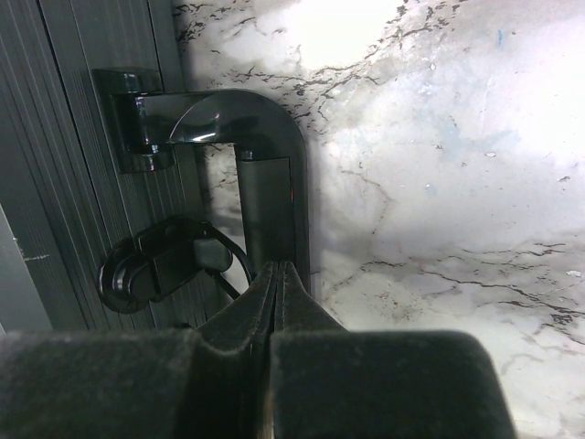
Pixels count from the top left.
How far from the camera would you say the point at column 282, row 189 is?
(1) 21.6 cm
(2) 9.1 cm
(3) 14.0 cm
3
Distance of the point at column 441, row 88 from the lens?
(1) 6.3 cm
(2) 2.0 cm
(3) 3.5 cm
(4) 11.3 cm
4
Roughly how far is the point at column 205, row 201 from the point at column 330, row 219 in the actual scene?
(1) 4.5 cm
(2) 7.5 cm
2
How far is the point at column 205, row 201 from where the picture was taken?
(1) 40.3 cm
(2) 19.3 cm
2
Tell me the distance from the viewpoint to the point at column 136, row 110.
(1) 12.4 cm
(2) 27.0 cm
1
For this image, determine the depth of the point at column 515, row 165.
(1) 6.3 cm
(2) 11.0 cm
2
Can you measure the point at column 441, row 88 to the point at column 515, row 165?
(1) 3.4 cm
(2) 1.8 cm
1
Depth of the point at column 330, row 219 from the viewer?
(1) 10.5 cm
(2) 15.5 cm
2
